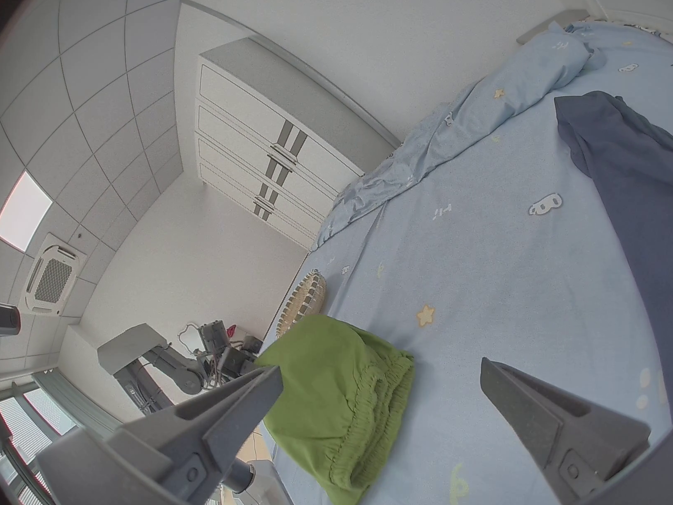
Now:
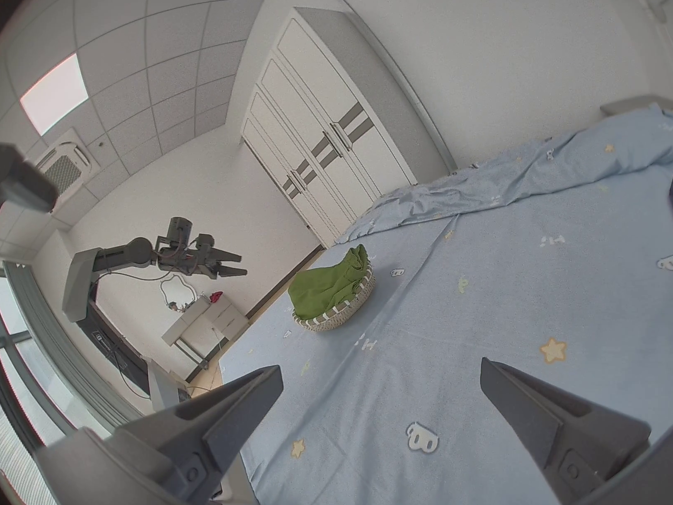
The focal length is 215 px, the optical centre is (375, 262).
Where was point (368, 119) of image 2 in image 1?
[300, 131]
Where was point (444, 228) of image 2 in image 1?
[375, 219]
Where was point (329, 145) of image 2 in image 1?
[278, 164]
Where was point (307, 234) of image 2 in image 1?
[292, 245]
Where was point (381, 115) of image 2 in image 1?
[310, 124]
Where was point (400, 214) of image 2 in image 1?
[347, 213]
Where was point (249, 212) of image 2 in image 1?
[234, 244]
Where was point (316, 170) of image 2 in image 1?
[276, 189]
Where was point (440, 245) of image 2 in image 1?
[372, 236]
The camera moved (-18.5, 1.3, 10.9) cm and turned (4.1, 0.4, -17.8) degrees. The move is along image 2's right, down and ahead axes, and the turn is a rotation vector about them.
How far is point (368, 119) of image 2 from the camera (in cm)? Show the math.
Match in image 1: (300, 131)
Lens distortion: too large to triangulate
Estimated depth ≈ 120.6 cm
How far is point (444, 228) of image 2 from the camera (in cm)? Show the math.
Match in image 1: (375, 219)
Lens distortion: small
Without the rotation = (375, 219) rotated by (-4.1, -0.4, 17.8) degrees = (384, 236)
Disparity in x = 384 - 444 = -60 px
Pixels from centre = 384 - 375 = 9 px
Depth = (focal length × move right - pixels from centre × move ahead) / disparity = (215 × (-18.5) - 9 × 10.9) / (-60) = (-3977.5 - 98.1) / (-60) = -4075.6 / (-60) = 67.9 cm
